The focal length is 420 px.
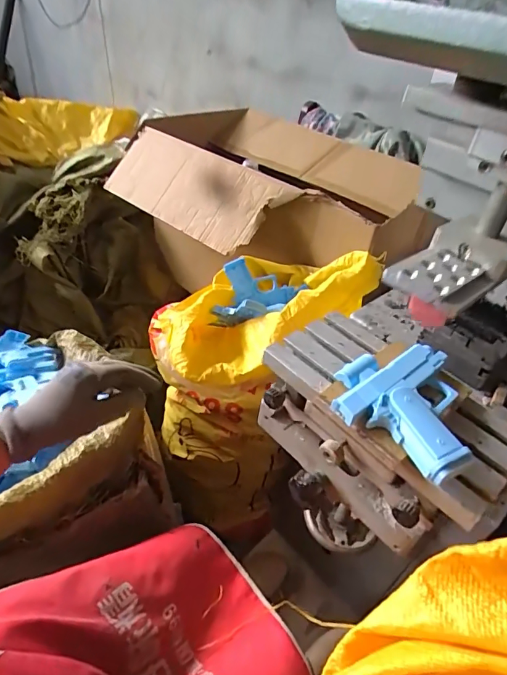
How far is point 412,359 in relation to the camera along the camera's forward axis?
41.0 cm

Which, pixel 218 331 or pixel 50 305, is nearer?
pixel 218 331

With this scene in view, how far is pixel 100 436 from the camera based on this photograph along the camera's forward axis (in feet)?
2.047

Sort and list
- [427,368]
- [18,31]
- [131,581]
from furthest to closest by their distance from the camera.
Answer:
[18,31]
[131,581]
[427,368]

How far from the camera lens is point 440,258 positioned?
342 millimetres

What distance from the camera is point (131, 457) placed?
68.6cm

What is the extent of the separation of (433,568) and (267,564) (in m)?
0.818

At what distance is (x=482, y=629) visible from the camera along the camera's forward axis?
28.2 centimetres

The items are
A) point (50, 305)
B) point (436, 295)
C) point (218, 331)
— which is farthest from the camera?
point (50, 305)

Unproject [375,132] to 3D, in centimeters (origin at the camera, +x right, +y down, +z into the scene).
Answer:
(31.6, -53.3, 109.7)

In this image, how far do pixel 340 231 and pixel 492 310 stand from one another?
1.326ft

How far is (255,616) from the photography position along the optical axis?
56.0cm

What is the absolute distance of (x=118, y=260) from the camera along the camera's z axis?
54.27 inches

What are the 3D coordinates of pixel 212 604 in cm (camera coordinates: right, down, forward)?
(-5.5, 35.5, 56.3)

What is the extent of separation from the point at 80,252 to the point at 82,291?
10.5 cm

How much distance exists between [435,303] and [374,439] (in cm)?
12.5

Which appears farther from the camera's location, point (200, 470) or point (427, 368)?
point (200, 470)

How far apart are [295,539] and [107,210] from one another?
3.317ft

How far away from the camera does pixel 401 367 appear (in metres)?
0.398

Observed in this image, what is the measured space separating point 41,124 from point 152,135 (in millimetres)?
818

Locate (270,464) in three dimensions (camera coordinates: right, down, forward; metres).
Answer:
(0.037, 0.277, 0.924)

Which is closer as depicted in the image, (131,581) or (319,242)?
(131,581)

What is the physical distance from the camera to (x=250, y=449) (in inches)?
34.85
